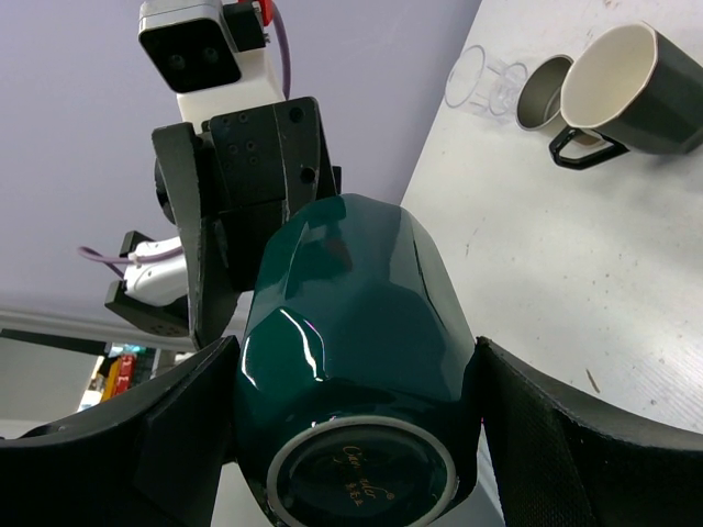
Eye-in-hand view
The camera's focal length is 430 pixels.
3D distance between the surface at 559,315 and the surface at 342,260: 402mm
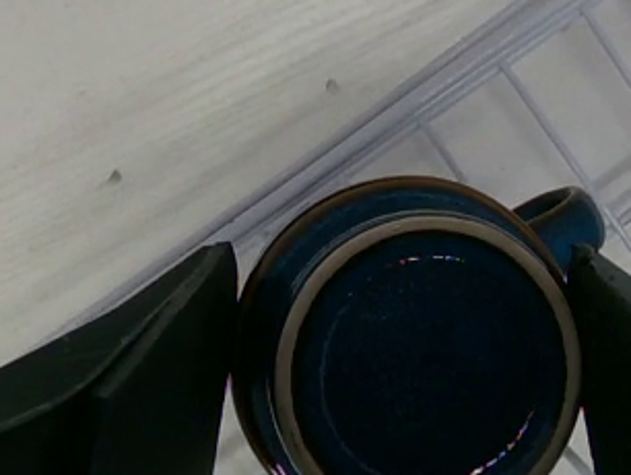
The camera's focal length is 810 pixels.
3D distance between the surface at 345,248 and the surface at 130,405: 44mm
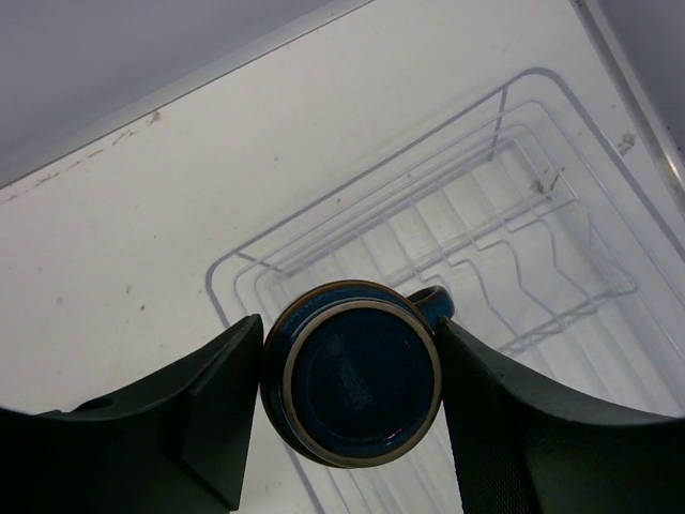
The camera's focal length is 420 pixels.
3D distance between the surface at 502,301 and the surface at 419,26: 296mm
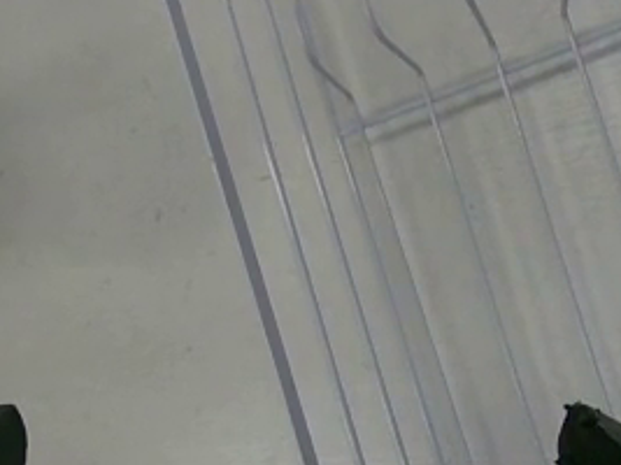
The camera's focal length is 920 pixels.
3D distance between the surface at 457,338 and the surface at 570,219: 70mm
